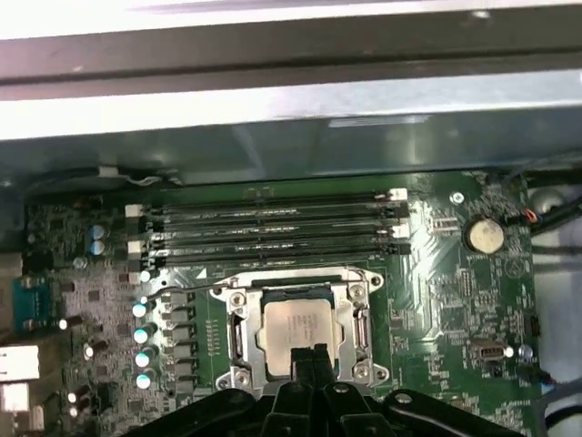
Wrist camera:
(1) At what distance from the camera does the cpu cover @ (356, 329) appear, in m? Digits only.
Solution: 0.209
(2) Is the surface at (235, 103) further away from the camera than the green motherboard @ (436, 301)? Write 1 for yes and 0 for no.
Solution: 0
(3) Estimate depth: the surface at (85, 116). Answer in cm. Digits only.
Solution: 6.7
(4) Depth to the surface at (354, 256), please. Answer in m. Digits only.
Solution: 0.215
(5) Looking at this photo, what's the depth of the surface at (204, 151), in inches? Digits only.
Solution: 5.7
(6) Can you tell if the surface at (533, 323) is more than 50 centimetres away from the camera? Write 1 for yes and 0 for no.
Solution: 0
